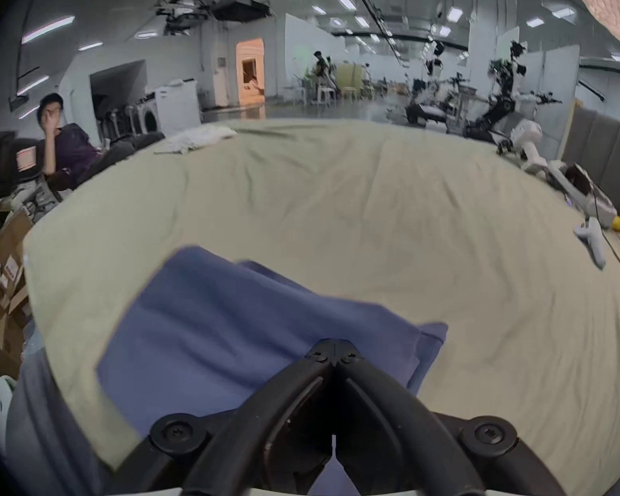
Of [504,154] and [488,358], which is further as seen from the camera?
[504,154]

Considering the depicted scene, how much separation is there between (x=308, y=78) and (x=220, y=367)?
681.4 cm

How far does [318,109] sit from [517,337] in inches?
205.43

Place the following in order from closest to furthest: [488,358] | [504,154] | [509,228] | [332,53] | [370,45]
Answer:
[488,358] → [509,228] → [504,154] → [370,45] → [332,53]

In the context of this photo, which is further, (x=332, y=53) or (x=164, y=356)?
(x=332, y=53)

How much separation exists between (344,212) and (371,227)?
45mm

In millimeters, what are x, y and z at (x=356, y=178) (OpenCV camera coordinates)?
(80, -122, 375)

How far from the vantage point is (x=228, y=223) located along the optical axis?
11.47 inches

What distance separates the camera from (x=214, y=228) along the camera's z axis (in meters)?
0.284

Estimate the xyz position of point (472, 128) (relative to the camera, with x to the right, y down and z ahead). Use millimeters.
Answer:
(1727, -1306, 1781)

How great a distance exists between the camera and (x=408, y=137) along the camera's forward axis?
2.077 ft

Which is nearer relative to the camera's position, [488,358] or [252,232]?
[488,358]

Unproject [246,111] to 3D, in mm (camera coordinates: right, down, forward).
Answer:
(-1644, -3282, 4774)

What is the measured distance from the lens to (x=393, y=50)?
4.320 metres

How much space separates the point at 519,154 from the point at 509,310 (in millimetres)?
789

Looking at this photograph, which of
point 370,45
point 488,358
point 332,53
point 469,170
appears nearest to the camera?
point 488,358

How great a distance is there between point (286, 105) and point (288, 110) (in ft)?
2.427

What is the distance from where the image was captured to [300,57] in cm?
510.5

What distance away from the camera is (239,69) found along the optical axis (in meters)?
5.470

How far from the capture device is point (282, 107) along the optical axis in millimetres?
4724

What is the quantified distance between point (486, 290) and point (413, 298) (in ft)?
0.285

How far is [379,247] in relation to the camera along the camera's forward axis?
242 millimetres

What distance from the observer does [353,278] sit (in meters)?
0.211
